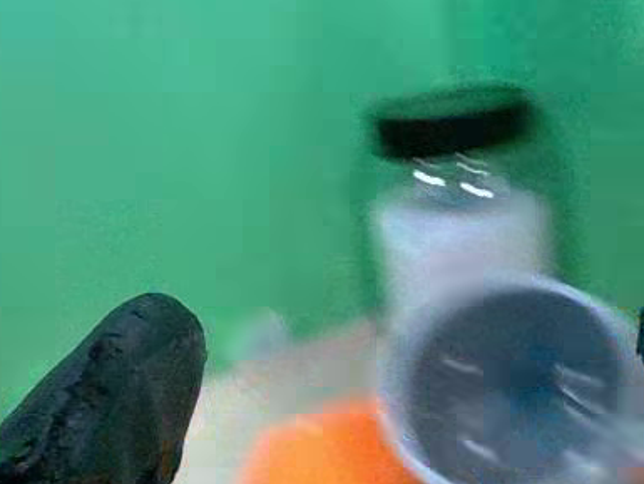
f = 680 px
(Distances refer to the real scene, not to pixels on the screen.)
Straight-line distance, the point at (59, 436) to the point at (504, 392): seven inches.
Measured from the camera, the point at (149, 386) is three inches away.
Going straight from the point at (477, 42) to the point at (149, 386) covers sixteen inches.
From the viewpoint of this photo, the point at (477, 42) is eighteen inches away.
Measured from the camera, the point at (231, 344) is eighteen inches away.
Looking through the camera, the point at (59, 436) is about three inches away.
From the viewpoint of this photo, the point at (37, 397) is three inches away.
